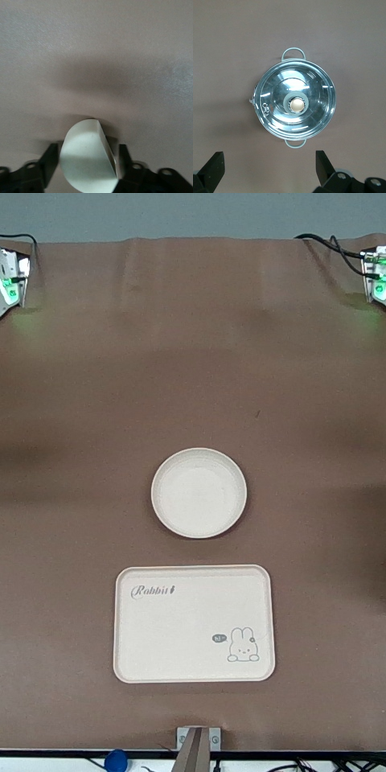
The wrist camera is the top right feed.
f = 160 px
### With a tolerance of 3 centimetres, is the gripper pointed at the pot at <295, 104>? True or false?
false

### Looking down the gripper's axis, how far ahead of the tips is the pot at <295, 104> in cm? Just the number.
25

